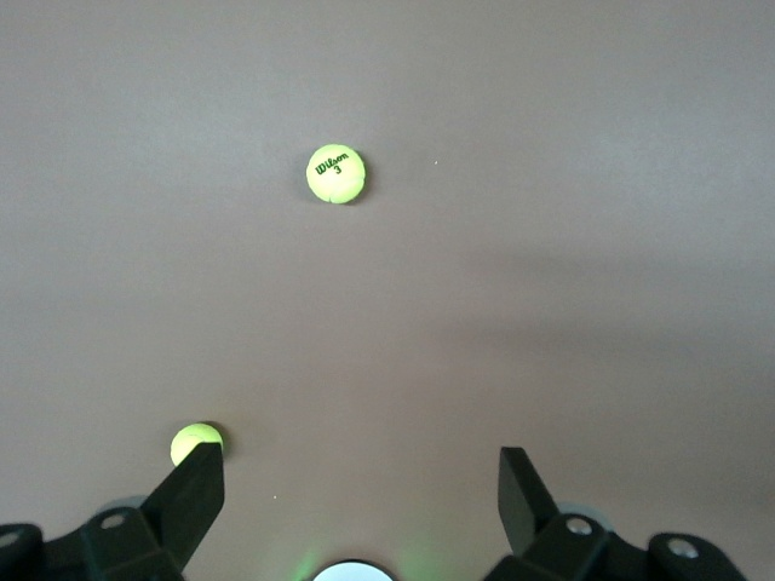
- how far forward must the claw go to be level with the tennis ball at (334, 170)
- Still 39.3 centimetres.
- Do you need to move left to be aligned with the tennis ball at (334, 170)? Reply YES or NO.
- YES
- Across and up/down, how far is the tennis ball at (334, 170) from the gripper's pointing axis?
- The gripper should go 5.5 centimetres left and 17.3 centimetres up.
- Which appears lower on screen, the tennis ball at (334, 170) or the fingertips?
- In the picture, the fingertips appear lower than the tennis ball at (334, 170).
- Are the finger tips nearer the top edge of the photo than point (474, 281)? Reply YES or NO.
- NO.
